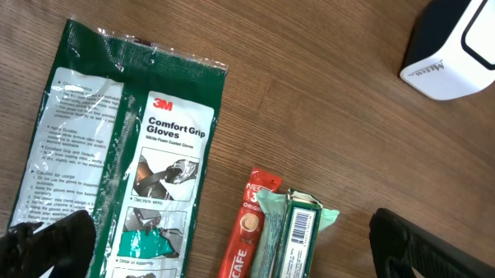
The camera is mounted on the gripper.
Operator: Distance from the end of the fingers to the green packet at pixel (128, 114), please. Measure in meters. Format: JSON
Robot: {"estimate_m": 0.151}
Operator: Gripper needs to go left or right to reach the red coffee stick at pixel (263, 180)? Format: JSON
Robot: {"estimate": "right"}
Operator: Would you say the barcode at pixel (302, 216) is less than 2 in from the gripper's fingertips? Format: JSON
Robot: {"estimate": false}
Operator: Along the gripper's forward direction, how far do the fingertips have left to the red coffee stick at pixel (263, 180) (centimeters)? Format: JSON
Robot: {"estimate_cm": 13.8}
